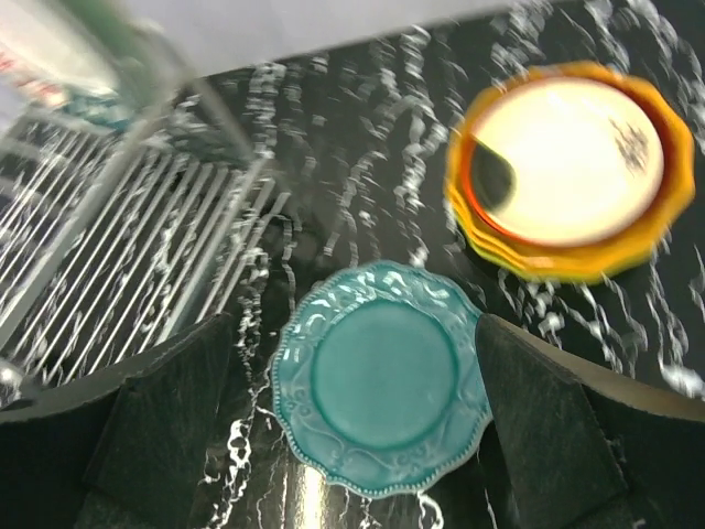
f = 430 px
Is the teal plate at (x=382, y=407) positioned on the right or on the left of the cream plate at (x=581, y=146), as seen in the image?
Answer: Left.
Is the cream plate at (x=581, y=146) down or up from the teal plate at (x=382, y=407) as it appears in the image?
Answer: Up.
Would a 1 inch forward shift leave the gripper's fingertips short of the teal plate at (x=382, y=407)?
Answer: Yes.
